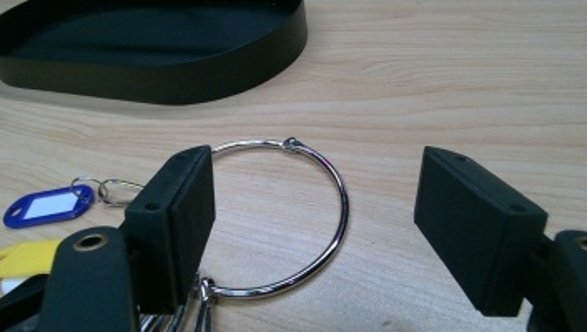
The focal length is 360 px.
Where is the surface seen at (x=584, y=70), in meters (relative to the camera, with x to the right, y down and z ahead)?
(0.160, -0.053, 0.200)

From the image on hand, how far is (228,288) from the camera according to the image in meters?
0.14

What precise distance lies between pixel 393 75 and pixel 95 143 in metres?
0.19

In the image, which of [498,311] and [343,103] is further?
[343,103]

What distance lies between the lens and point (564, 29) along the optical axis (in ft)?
0.76

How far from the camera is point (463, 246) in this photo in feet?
0.27

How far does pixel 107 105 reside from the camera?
9.56 inches

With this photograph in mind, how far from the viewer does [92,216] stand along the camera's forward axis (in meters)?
0.17

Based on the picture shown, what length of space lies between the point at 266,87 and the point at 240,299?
0.14m

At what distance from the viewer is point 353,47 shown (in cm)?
25.1

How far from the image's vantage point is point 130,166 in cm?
19.5

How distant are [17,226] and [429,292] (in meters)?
0.19

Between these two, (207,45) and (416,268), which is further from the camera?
(207,45)

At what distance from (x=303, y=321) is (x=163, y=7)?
0.34 meters

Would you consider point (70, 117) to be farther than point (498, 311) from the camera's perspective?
Yes

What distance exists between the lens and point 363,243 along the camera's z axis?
145 millimetres

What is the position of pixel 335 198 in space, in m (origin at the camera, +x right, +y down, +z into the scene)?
(0.018, 0.014, 0.162)

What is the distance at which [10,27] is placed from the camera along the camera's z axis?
1.083 feet

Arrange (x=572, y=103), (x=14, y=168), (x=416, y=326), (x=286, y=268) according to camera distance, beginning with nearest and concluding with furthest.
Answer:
(x=416, y=326)
(x=286, y=268)
(x=572, y=103)
(x=14, y=168)

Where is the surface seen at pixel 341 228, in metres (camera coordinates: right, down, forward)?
(0.019, 0.025, 0.148)

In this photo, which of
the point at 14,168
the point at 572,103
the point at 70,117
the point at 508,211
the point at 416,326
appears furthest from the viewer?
the point at 70,117

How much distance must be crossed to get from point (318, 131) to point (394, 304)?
9.8cm
